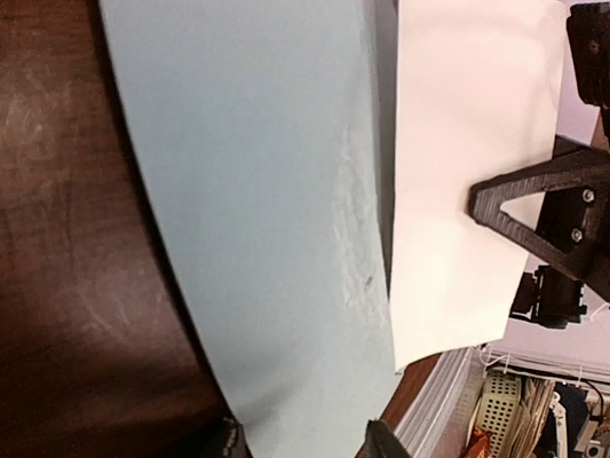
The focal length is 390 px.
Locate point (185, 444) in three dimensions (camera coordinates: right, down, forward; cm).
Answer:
(-2.8, 5.1, 7.9)

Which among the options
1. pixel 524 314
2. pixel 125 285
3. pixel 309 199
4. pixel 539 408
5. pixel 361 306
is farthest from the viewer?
pixel 539 408

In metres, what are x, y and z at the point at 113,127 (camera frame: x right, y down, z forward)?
(-0.034, -0.018, 0.061)

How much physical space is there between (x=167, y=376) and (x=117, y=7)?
7.4 cm

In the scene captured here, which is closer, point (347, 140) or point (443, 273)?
point (347, 140)

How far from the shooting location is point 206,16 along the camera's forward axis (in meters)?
0.072

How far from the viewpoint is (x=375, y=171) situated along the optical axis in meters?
0.146

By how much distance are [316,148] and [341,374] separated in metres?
0.085

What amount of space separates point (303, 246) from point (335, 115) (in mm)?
43

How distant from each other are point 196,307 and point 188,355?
1.1 cm

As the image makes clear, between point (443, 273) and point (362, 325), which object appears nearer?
point (362, 325)

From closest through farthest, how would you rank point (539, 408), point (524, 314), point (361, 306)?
point (361, 306)
point (524, 314)
point (539, 408)

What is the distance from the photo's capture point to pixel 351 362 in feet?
0.483

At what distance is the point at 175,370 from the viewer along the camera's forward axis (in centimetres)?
7.7

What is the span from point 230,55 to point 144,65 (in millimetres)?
24

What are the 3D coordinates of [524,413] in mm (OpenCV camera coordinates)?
(450, 374, 637)

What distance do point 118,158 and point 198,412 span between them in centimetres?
6.1

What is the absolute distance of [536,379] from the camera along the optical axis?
2.259 feet

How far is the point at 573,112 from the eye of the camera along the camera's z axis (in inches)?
22.04

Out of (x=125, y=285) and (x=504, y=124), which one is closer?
(x=125, y=285)

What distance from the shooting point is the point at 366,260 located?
5.82 inches

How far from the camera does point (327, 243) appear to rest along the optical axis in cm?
12.2

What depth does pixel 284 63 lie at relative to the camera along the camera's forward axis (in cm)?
9.6
